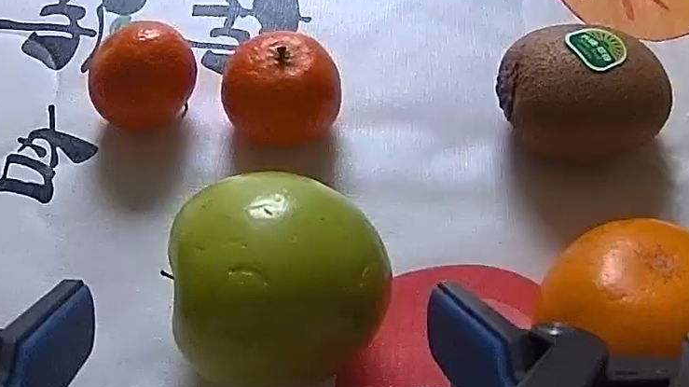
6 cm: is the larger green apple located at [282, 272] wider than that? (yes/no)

no

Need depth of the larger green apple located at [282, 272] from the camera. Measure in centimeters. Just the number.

13.2

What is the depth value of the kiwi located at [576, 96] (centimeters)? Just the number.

19.7

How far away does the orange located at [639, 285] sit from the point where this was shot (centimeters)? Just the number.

14.4

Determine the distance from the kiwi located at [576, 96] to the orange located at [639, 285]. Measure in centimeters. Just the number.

7.1

